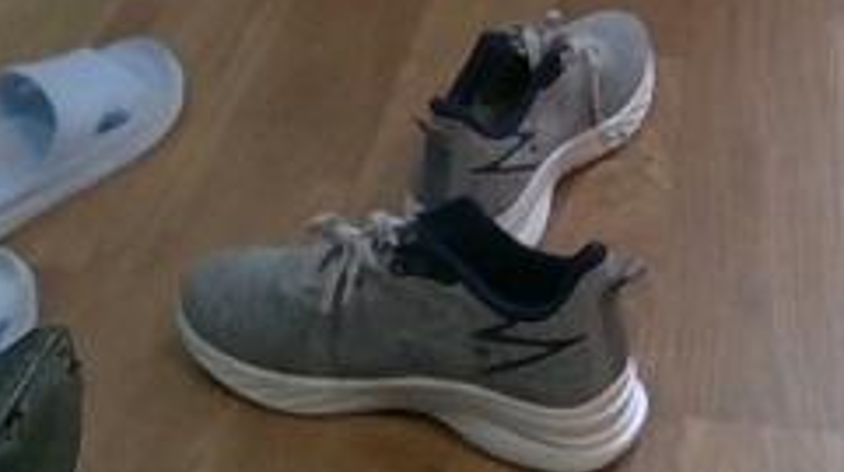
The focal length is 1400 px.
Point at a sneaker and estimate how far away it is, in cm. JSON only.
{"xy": [481, 330], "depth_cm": 69.8}
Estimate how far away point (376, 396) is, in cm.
72.9
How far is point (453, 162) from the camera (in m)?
0.789
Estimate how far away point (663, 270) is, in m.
0.851
